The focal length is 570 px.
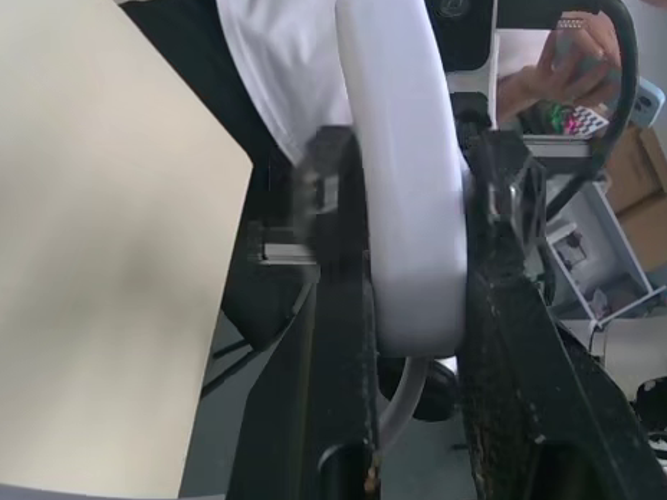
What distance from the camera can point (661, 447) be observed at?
326mm

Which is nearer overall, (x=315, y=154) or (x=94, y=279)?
(x=315, y=154)

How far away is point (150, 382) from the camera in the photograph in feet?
1.175

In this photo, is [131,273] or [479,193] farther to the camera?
[131,273]

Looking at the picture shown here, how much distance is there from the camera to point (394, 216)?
0.080m

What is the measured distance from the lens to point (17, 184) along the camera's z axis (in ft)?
1.103

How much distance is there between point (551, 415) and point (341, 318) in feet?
0.090

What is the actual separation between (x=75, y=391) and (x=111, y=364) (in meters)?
0.031

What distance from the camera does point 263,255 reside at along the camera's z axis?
19.4 centimetres

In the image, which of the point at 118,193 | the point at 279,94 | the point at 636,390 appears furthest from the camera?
the point at 279,94

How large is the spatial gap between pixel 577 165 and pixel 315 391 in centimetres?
15.0

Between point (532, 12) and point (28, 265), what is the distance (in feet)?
0.932

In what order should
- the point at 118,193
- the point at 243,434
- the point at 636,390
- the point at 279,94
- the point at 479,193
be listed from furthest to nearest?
1. the point at 279,94
2. the point at 118,193
3. the point at 636,390
4. the point at 479,193
5. the point at 243,434

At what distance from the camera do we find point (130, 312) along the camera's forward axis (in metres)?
0.368

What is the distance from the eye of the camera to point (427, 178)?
0.262ft

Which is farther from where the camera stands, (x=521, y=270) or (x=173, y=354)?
(x=173, y=354)

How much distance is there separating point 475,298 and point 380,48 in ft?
0.132

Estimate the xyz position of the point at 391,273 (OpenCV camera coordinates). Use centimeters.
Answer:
(0.8, 0.3, 8.1)

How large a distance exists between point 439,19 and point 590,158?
2.68 inches

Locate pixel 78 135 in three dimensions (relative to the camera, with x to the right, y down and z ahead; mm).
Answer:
(-178, -80, 398)

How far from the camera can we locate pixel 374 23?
8.7 cm

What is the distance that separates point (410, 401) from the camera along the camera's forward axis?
0.308ft

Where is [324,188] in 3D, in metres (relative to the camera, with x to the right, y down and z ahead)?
(-0.001, -0.009, 0.087)
